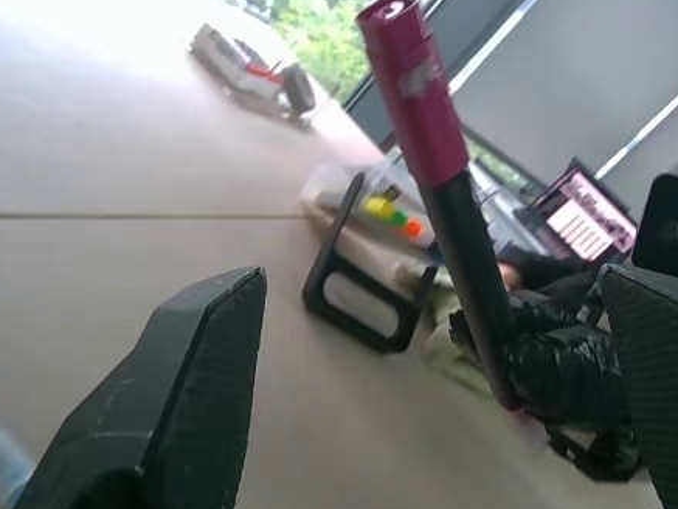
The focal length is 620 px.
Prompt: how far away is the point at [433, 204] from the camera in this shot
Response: 14.3 centimetres

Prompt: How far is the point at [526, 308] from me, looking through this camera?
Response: 16.3 centimetres

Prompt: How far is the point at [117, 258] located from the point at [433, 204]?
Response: 17.2 centimetres

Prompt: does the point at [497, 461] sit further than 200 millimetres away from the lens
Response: yes

